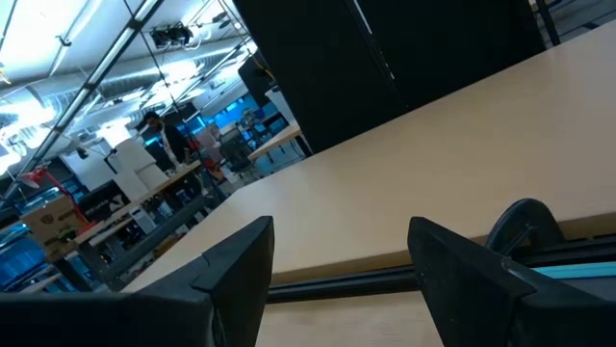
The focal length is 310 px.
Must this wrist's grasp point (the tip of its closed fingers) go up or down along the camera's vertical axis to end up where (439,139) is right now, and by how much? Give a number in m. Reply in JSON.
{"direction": "up", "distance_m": 0.102}

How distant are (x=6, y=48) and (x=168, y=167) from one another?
8.997 ft

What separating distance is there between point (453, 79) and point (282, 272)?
3.341 ft

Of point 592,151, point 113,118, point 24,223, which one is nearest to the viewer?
point 592,151

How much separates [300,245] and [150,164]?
253.8 centimetres

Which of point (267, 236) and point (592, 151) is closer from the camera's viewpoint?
point (267, 236)

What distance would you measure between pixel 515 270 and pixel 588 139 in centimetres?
51.1

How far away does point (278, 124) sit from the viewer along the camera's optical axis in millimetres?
2982

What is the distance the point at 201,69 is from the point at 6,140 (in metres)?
2.98

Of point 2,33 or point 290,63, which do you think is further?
point 2,33

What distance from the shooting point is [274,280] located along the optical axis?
57.7cm

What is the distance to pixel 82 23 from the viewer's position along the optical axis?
154.00 inches

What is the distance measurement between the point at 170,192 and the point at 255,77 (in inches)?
51.12

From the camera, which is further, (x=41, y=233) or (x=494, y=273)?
(x=41, y=233)

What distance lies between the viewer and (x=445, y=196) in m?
0.50

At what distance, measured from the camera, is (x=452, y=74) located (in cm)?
118.2

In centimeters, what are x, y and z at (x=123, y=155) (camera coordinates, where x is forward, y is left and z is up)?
(265.2, 159.5, 16.3)

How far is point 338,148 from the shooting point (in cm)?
120.4

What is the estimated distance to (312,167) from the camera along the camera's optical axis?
1.15m

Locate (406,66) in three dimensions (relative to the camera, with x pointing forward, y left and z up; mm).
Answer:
(1234, -379, 429)

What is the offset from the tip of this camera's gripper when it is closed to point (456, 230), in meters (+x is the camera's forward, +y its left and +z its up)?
(0.303, -0.182, -0.055)

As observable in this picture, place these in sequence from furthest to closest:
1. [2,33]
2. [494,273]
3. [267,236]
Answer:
[2,33] > [267,236] > [494,273]

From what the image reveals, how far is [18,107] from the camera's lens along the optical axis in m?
4.34

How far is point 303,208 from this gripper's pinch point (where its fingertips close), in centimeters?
69.5

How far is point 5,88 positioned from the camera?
4.20 m

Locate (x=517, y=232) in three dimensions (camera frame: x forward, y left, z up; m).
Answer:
(0.287, -0.191, -0.054)

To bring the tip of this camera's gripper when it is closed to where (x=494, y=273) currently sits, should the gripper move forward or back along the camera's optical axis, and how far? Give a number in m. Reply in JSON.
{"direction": "back", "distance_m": 0.044}
